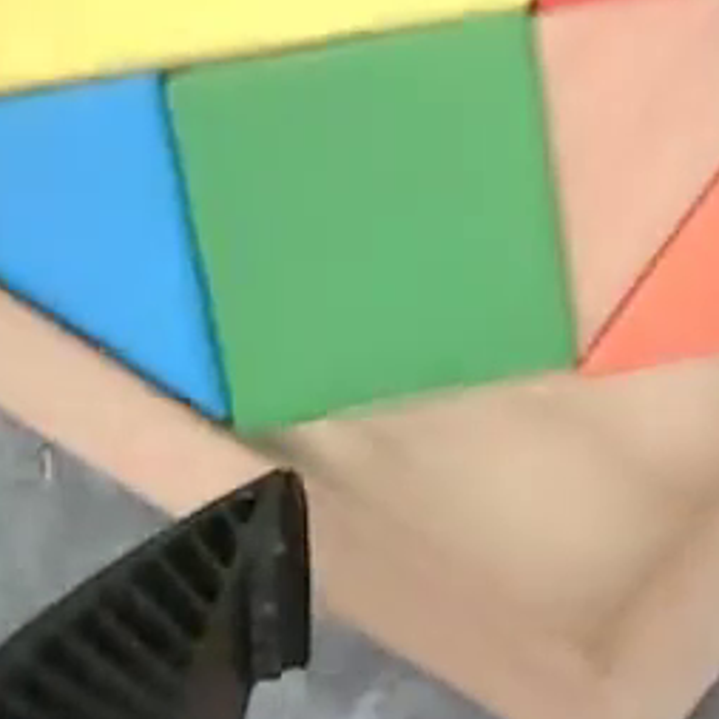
> Can you tell whether the green square is broader than 70 mm? (yes/no)
No.
> Between the green square at (373, 211) and the small light-blue triangle at (49, 194), what's the distance?
31 mm.
